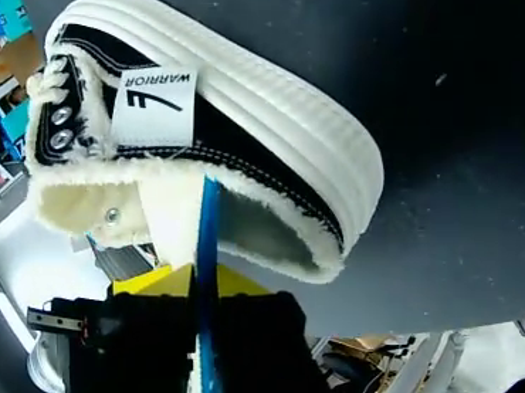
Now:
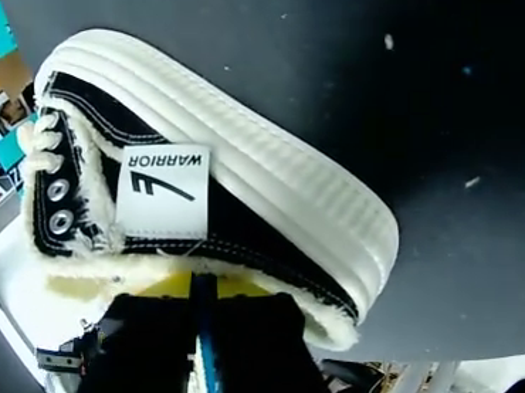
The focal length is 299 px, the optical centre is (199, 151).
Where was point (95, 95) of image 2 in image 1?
[100, 38]
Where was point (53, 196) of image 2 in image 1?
[56, 121]
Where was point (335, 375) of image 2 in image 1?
[334, 369]
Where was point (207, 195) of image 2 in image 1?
[194, 107]
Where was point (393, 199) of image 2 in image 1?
[372, 120]
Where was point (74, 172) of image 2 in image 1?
[77, 99]
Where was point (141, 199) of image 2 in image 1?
[134, 112]
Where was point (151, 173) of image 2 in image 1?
[144, 90]
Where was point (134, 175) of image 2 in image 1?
[129, 93]
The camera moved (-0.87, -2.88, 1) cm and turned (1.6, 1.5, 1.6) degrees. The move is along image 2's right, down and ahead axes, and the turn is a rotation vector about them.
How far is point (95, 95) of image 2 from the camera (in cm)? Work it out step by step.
Same point in image 1: (100, 38)
Lens distortion: too large to triangulate
Estimated depth ~ 13.9 cm
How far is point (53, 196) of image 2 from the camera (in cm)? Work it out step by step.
Same point in image 1: (56, 121)
Lens distortion: too large to triangulate
Estimated depth ~ 11.9 cm
